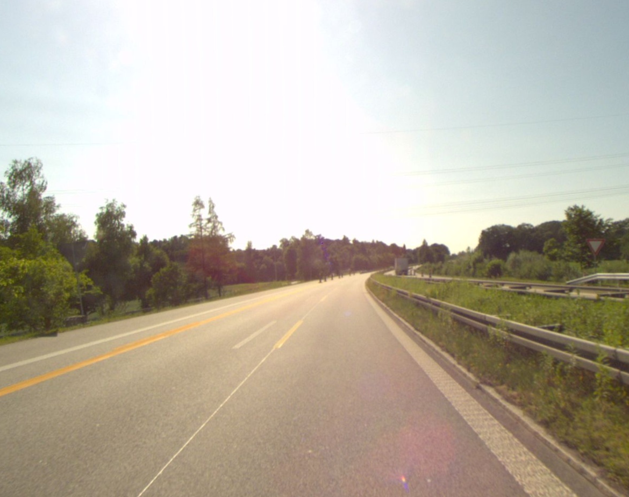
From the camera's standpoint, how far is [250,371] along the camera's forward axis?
847cm

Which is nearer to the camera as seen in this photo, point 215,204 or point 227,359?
point 227,359

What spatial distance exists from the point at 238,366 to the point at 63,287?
1456cm

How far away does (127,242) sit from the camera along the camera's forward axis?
2542 inches

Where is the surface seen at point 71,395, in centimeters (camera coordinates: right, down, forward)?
(-349, 214, 711)

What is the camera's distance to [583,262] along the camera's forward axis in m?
40.3

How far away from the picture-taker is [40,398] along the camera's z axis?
6.99 metres

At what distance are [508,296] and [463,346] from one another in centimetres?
347

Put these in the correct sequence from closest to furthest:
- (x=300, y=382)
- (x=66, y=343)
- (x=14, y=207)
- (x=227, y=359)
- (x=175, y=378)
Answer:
(x=300, y=382), (x=175, y=378), (x=227, y=359), (x=66, y=343), (x=14, y=207)

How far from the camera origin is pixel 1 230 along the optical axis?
57.8 feet

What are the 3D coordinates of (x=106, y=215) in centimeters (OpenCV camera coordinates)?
(-2727, -408, 6622)

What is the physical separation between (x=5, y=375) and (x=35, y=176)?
45486 millimetres

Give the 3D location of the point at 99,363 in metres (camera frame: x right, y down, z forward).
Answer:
(-4.20, 2.29, 9.68)

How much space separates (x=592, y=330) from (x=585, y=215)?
38947 millimetres

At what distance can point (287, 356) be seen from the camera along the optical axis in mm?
9907

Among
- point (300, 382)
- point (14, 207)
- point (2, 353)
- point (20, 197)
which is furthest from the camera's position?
point (20, 197)

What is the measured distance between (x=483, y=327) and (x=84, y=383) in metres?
6.61

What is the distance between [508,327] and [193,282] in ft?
126

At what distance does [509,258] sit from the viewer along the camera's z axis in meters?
62.3

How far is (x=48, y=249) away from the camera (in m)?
22.2

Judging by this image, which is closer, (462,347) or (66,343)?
(462,347)

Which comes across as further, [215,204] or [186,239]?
[215,204]

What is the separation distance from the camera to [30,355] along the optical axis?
11.2m
